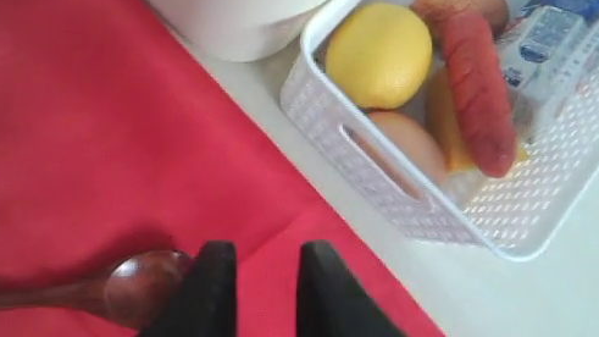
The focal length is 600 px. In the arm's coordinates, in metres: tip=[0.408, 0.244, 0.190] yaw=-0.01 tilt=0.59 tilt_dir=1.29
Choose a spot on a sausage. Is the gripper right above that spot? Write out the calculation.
Sausage: at (477, 93)
Going straight down, the gripper lands at: (189, 258)
Gap right in the picture ≈ 0.144 m
Gap up in the picture ≈ 0.088 m
Picture right, in the arm's axes = (cos(yaw), sin(yaw)) = (cos(-0.01), sin(-0.01)) = (1.000, -0.010)
Picture up, in the arm's axes = (-sin(yaw), cos(yaw)) = (0.010, 1.000)
Move = gap right · picture right + gap up · picture up = 0.144 · (1.000, -0.010) + 0.088 · (0.010, 1.000) = (0.145, 0.087) m
Goal = tip + move = (0.408, 0.244) + (0.145, 0.087) = (0.553, 0.331) m
Length of the move = √(0.145² + 0.087²) = 0.169 m
Lined up (within 0.02 m)? 0.169 ≥ 0.02, so no
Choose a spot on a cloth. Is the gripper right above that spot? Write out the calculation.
Cloth: at (25, 93)
Going straight down, the gripper lands at: (189, 258)
Gap right in the picture ≈ -0.091 m
Gap up in the picture ≈ 0.085 m
Picture right, in the arm's axes = (cos(yaw), sin(yaw)) = (cos(-0.01), sin(-0.01)) = (1.000, -0.010)
Picture up, in the arm's axes = (-sin(yaw), cos(yaw)) = (0.010, 1.000)
Move = gap right · picture right + gap up · picture up = -0.091 · (1.000, -0.010) + 0.085 · (0.010, 1.000) = (-0.090, 0.086) m
Goal = tip + move = (0.408, 0.244) + (-0.090, 0.086) = (0.318, 0.330) m
Length of the move = √((-0.090)² + 0.086²) = 0.124 m
Lined up (within 0.02 m)? 0.124 ≥ 0.02, so no
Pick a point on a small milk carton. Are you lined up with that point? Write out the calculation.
Small milk carton: at (554, 32)
Going straight down, the gripper lands at: (189, 258)
Gap right in the picture ≈ 0.200 m
Gap up in the picture ≈ 0.131 m
Picture right, in the arm's axes = (cos(yaw), sin(yaw)) = (cos(-0.01), sin(-0.01)) = (1.000, -0.010)
Picture up, in the arm's axes = (-sin(yaw), cos(yaw)) = (0.010, 1.000)
Move = gap right · picture right + gap up · picture up = 0.200 · (1.000, -0.010) + 0.131 · (0.010, 1.000) = (0.201, 0.129) m
Goal = tip + move = (0.408, 0.244) + (0.201, 0.129) = (0.609, 0.373) m
Length of the move = √(0.201² + 0.129²) = 0.239 m
Lined up (within 0.02 m)? 0.239 ≥ 0.02, so no
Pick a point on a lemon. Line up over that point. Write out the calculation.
Lemon: at (377, 54)
Going straight down, the gripper lands at: (189, 258)
Gap right in the picture ≈ 0.092 m
Gap up in the picture ≈ 0.109 m
Picture right, in the arm's axes = (cos(yaw), sin(yaw)) = (cos(-0.01), sin(-0.01)) = (1.000, -0.010)
Picture up, in the arm's axes = (-sin(yaw), cos(yaw)) = (0.010, 1.000)
Move = gap right · picture right + gap up · picture up = 0.092 · (1.000, -0.010) + 0.109 · (0.010, 1.000) = (0.093, 0.108) m
Goal = tip + move = (0.408, 0.244) + (0.093, 0.108) = (0.501, 0.352) m
Length of the move = √(0.093² + 0.108²) = 0.143 m
Lined up before moving (within 0.02 m)? 0.143 ≥ 0.02, so no
